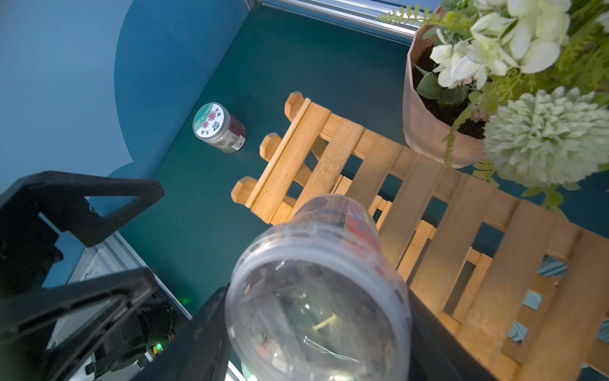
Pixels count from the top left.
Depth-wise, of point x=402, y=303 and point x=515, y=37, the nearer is point x=402, y=303.
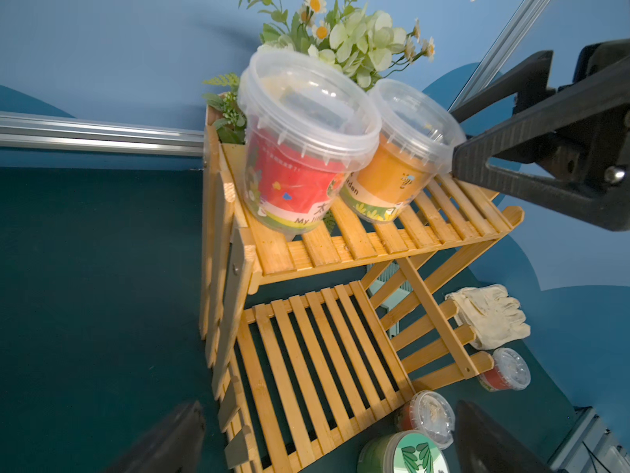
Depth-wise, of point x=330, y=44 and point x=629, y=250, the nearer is point x=330, y=44.
